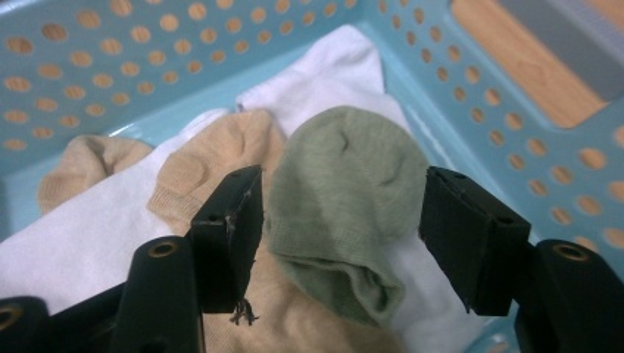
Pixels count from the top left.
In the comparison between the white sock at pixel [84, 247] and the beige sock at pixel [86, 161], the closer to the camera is the white sock.
